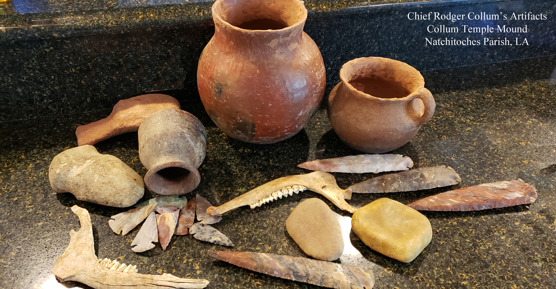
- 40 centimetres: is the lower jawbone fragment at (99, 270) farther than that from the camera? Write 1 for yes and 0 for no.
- 1
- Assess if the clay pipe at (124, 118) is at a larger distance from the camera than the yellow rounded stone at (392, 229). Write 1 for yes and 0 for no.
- 1
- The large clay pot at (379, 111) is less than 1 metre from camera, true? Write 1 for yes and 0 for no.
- 1
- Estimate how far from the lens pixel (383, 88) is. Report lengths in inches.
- Pixel (383, 88) sits 26.8 inches from the camera.
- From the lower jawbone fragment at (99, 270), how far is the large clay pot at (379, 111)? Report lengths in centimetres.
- distance from the lower jawbone fragment at (99, 270) to the large clay pot at (379, 111) is roughly 41.7 centimetres
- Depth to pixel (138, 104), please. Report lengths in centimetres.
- The distance from the camera to pixel (138, 104) is 69.7 centimetres.
